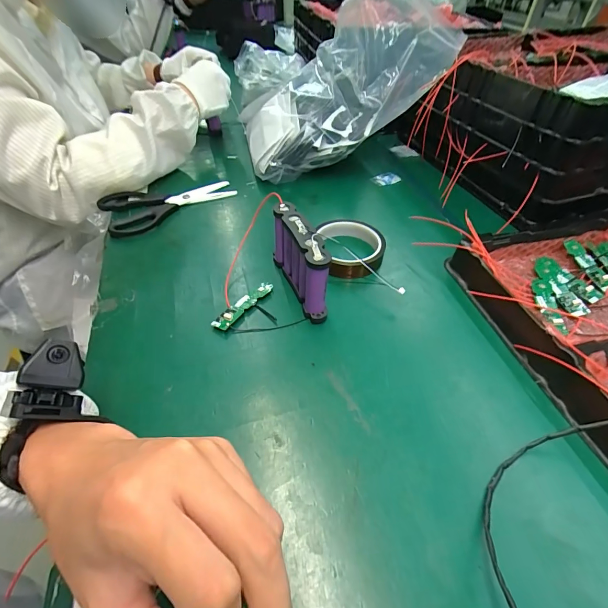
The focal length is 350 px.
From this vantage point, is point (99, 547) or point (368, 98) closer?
point (99, 547)

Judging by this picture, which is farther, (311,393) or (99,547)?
(311,393)

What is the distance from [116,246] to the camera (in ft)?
1.50

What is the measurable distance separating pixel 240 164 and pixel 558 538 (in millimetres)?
664

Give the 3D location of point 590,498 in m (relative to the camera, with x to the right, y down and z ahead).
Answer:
(0.216, 0.147, 0.265)

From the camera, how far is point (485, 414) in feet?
0.99

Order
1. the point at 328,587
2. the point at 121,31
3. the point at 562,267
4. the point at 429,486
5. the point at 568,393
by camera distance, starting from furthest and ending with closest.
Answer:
the point at 121,31, the point at 562,267, the point at 568,393, the point at 429,486, the point at 328,587

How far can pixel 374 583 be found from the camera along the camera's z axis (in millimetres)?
222

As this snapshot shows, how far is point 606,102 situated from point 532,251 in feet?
0.54

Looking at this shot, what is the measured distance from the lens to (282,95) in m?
0.58

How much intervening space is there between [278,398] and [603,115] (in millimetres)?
458

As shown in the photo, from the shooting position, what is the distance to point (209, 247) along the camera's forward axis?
0.47 m

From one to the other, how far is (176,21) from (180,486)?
1.83 meters

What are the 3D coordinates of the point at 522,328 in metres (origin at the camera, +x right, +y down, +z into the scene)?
(0.209, 0.023, 0.336)

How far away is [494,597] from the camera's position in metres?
0.22

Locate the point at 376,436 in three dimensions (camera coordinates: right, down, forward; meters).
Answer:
(0.060, 0.109, 0.289)

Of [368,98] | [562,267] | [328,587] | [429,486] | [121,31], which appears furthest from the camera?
[121,31]

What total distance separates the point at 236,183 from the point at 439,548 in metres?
0.53

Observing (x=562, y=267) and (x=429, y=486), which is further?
(x=562, y=267)

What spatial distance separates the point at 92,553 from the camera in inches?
5.42

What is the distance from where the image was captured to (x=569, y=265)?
42.8cm

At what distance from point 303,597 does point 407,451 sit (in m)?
0.12

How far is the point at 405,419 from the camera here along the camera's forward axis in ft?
0.98
